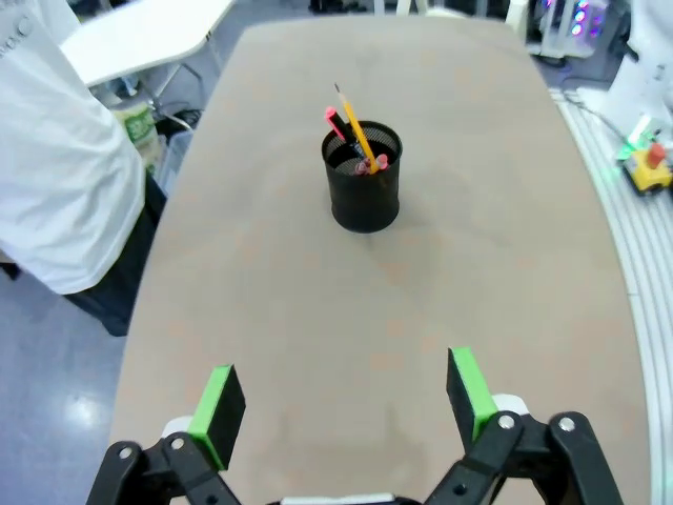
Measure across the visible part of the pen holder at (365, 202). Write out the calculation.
True size ~ 7.2 cm
Edges: (327, 177), (398, 177)
Apparent size = 398 - 327 = 71 px
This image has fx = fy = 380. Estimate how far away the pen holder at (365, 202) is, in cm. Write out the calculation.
Distance = focal length * true size / apparent size = 380 * 7.2 / 71 = 38.5 cm
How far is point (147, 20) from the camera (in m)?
0.919
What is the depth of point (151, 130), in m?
1.641
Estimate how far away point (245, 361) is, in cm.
38.3
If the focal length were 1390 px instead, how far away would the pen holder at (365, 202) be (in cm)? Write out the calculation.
Distance = focal length * true size / apparent size = 1390 * 7.2 / 71 = 141.0 cm
